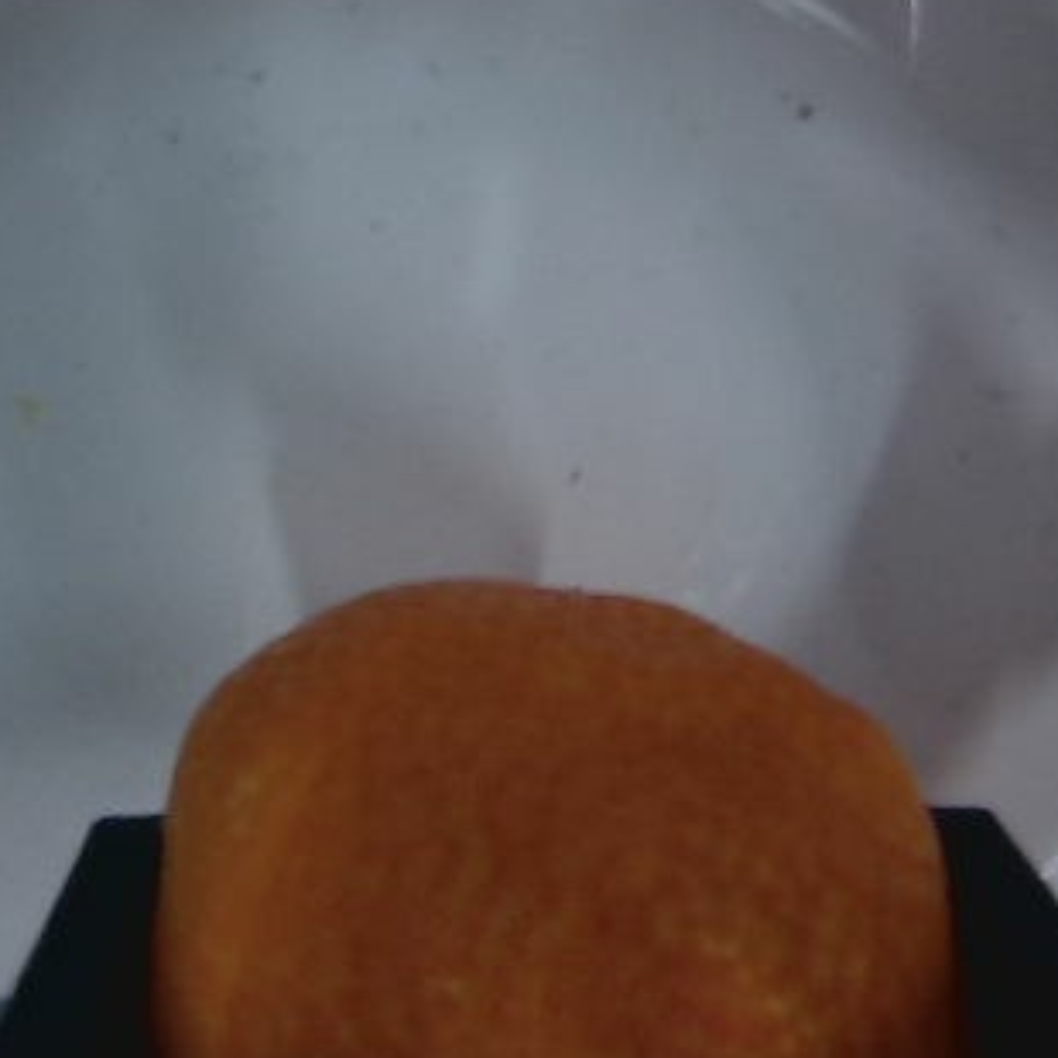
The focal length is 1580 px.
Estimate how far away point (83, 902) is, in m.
0.123
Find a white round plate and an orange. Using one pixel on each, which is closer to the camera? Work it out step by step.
White round plate: pixel (97, 77), depth ≈ 14.6 cm
Orange: pixel (529, 857), depth ≈ 11.3 cm
Depths: 11.3 < 14.6
Closer: orange
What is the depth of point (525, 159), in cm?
15.1
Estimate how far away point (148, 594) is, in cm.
17.4
